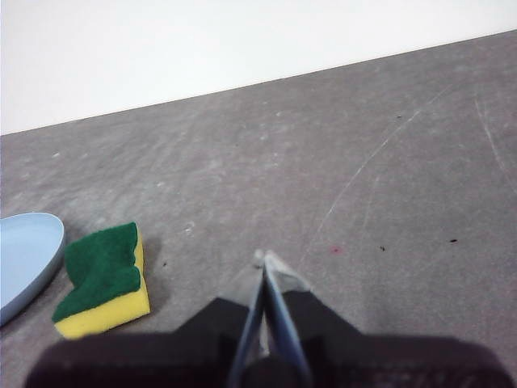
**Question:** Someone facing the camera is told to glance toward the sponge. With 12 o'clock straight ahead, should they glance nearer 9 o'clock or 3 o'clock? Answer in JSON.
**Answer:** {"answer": "3 o'clock"}

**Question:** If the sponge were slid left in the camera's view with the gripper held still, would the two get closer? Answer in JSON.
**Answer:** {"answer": "no"}

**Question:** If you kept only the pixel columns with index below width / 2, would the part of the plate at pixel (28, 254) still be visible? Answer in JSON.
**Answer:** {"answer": "yes"}

